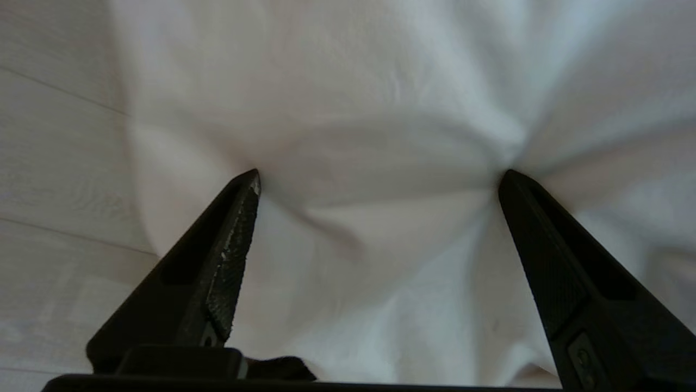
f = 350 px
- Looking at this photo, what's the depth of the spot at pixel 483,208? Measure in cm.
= 12.8
